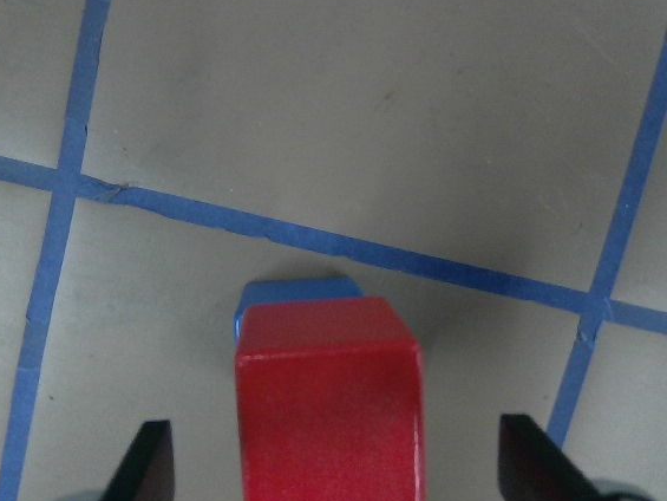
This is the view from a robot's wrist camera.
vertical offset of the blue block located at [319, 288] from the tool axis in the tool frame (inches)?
up 1.1 in
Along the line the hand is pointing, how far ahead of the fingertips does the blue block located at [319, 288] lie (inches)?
2.5 in
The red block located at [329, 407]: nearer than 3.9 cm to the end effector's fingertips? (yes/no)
yes
